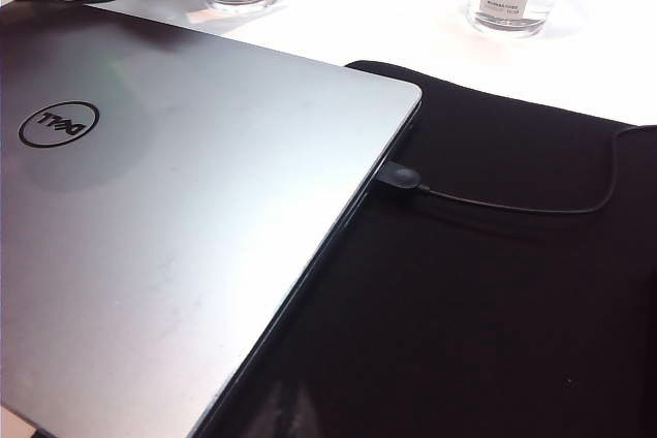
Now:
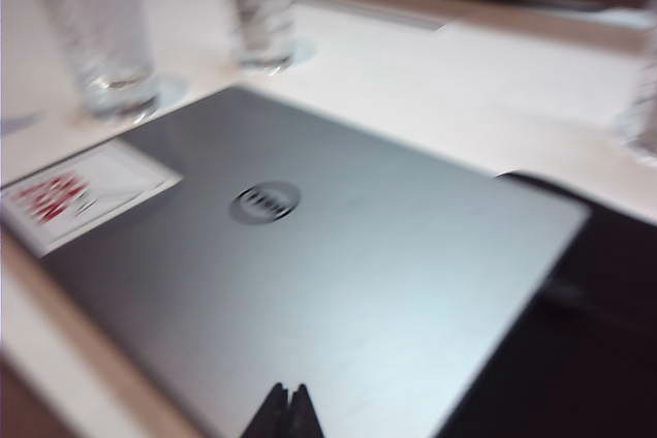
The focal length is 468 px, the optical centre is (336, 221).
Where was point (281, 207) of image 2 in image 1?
[77, 127]
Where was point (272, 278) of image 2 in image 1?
[61, 210]
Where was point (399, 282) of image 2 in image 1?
[217, 192]
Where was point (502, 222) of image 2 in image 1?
[335, 112]
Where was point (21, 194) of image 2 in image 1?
out of view
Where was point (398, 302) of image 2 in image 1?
[214, 213]
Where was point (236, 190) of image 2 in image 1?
[21, 115]
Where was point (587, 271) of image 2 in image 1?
[427, 152]
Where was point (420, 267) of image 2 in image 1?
[243, 171]
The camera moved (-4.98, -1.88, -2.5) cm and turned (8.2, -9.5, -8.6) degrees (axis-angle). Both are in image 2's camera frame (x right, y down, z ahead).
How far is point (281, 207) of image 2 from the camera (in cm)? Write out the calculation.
Match in image 1: (77, 127)
Lens distortion: small
With the camera's turn undone = (77, 127) rotated by (-8.2, 9.5, 8.6) degrees = (185, 171)
Shift in x = 185 − 281 = -96 px
Pixels from centre = 185 − 336 = -151 px
Depth = (focal length × move right − pixels from centre × move ahead) / shift = (468 × (-4.98) − (-151) × (-2.5)) / (-96) = (-2330.64 − 377.5) / (-96) = -2708.14 / (-96) = 28.2 cm
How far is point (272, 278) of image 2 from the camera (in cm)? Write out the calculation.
Match in image 1: (61, 210)
Lens distortion: small
With the camera's turn undone = (61, 210) rotated by (-8.2, 9.5, 8.6) degrees = (156, 243)
Shift in x = 156 − 272 = -116 px
Pixels from centre = 156 − 336 = -180 px
Depth = (focal length × move right − pixels from centre × move ahead) / shift = (468 × (-4.98) − (-180) × (-2.5)) / (-116) = (-2330.64 − 450) / (-116) = -2780.64 / (-116) = 24.0 cm
